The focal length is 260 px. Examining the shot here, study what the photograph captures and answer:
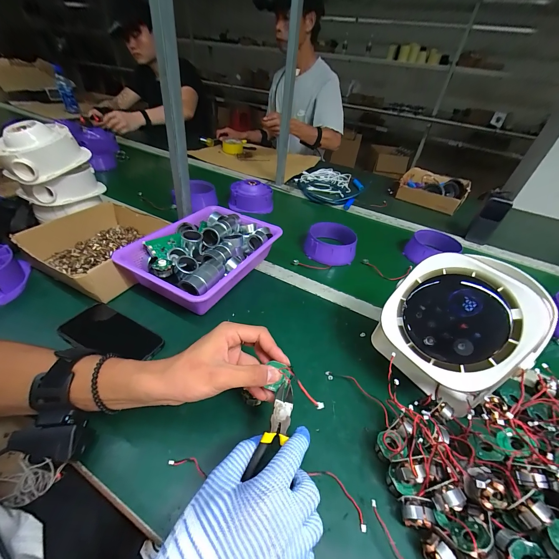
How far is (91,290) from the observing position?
0.417m

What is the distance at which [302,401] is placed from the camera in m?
0.352

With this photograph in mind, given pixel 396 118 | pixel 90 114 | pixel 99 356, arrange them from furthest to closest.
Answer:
pixel 396 118 > pixel 90 114 > pixel 99 356

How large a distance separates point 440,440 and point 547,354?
401 mm

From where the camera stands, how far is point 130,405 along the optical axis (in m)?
0.283

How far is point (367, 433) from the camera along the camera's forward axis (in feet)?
1.088

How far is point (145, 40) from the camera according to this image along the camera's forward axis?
100.9 cm

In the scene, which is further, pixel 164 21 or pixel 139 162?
pixel 139 162

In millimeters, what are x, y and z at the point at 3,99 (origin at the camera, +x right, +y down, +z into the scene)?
(-1282, -835, 1223)

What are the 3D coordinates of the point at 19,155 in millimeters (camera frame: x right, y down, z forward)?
(-422, -202, 428)

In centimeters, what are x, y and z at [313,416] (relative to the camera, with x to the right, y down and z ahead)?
(4.3, 17.7, 34.0)

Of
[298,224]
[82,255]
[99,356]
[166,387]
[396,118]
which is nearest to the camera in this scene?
[166,387]

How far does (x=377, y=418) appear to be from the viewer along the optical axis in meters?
0.347

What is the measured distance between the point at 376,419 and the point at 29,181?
670mm

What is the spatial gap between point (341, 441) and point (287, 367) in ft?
0.398

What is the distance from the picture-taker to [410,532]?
0.263m

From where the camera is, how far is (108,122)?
93.5 cm

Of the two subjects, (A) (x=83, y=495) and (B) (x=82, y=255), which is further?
(B) (x=82, y=255)

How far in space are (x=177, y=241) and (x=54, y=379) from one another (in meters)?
0.292

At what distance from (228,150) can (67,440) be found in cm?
103.3

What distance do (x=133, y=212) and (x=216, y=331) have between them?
0.416 m

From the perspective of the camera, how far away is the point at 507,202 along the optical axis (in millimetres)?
641

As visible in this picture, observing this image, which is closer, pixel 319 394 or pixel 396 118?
pixel 319 394
